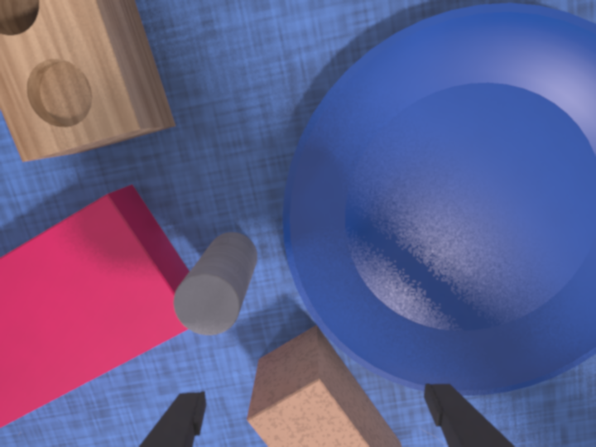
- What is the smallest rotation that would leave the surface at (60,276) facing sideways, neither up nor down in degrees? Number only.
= 90
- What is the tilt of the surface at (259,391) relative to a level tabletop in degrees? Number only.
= 90
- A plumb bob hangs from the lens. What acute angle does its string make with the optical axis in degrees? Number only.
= 14
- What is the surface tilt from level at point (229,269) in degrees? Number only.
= 90
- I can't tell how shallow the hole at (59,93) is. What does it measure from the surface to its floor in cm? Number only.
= 1.0
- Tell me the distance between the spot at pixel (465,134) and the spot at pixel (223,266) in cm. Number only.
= 15.0
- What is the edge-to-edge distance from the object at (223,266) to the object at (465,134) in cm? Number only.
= 1.9
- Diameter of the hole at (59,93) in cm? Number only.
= 2.9
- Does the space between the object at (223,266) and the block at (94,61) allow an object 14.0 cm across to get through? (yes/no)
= No
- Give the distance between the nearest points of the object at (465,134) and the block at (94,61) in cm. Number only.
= 6.9
